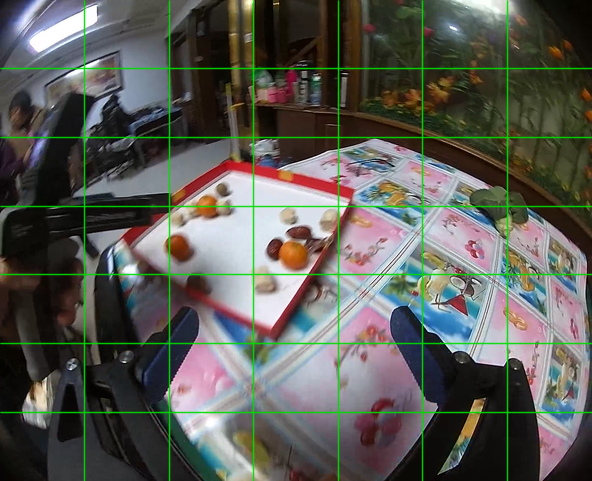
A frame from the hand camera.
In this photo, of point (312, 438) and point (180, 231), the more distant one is point (180, 231).
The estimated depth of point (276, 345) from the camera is 19cm.
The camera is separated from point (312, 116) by 135cm.
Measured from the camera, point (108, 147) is 218cm away.
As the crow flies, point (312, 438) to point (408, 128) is 137cm.
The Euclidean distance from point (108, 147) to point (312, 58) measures 285cm.
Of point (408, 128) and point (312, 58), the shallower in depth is point (408, 128).
